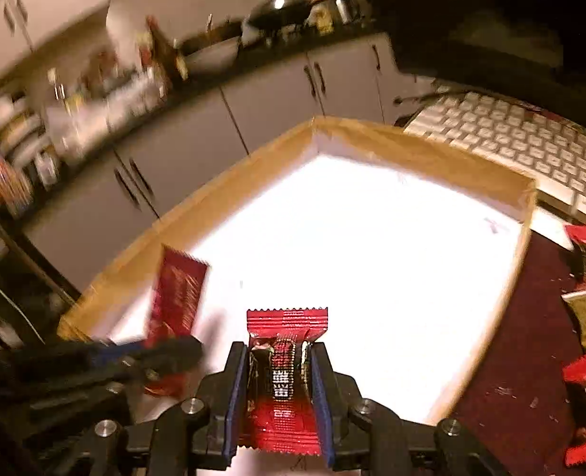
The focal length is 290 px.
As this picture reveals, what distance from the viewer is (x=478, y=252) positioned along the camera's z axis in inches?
6.87

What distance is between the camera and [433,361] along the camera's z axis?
0.134 meters

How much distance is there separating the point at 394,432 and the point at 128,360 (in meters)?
0.119

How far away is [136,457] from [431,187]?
26.1 cm

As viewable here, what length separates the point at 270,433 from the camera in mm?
97

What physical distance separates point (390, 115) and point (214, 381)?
1.532 m

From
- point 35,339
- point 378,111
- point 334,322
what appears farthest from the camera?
point 378,111

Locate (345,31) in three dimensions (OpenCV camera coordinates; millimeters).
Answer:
(229, -884, 1006)

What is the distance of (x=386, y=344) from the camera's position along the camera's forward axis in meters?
0.149

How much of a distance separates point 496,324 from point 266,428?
13.9cm

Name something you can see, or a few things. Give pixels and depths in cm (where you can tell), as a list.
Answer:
- bright red snack packet (285,330): 12.2 cm
- white keyboard (533,148)
- maroon cloth (519,382): 10.9 cm

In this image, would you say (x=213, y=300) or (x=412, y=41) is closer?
(x=213, y=300)

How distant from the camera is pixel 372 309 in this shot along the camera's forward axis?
0.549 ft

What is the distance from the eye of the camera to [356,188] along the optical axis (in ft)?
0.837

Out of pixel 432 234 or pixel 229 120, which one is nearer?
pixel 432 234

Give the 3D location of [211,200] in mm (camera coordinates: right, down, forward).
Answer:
(-66, -32, 233)

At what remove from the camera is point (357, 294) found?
0.583ft

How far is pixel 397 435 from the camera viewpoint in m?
0.061
